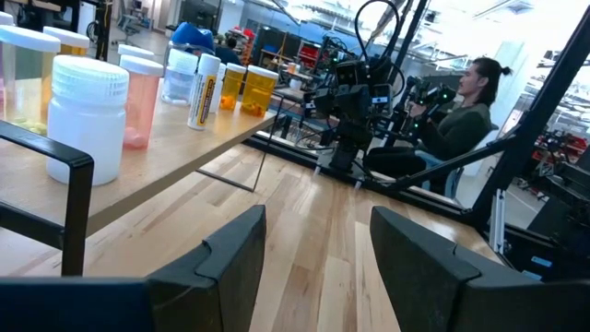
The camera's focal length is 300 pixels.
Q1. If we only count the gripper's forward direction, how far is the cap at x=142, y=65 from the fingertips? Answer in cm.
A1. 10.2 centimeters

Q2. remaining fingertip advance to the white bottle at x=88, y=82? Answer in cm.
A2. 4.2 centimeters

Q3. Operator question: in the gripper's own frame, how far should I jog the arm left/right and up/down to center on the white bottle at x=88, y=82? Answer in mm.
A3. left: 104 millimeters / up: 46 millimeters

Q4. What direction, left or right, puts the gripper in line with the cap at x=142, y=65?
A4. left

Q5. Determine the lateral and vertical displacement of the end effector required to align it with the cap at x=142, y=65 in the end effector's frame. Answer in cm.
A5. left: 10.9 centimeters / up: 5.2 centimeters

